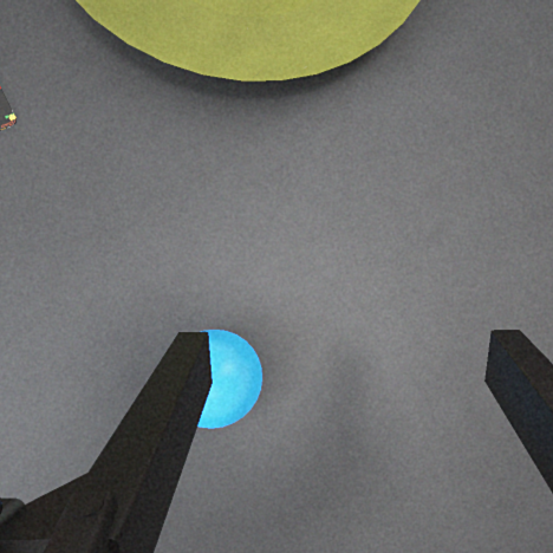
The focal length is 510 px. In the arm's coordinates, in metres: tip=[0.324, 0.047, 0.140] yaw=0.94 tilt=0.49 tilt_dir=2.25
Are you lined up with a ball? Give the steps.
Ball: at (231, 379)
Where the gripper would land: (296, 352)
Gap right in the image ≈ -0.034 m
Gap up in the image ≈ -0.011 m
Image right, in the arm's axes = (cos(yaw), sin(yaw)) = (cos(0.94), sin(0.94)) = (0.590, 0.808)
Image up, in the arm's axes = (-sin(yaw), cos(yaw)) = (-0.808, 0.590)
Move = gap right × image right + gap up × image up = -0.034 × (0.590, 0.808) + (-0.011) × (-0.808, 0.590) = (-0.011, -0.034) m
Target = tip + move = (0.324, 0.047) + (-0.011, -0.034) = (0.313, 0.013) m
Distance to move = √((-0.011)² + (-0.034)²) = 0.036 m
Lined up (within 0.02 m)? 0.036 ≥ 0.02, so no
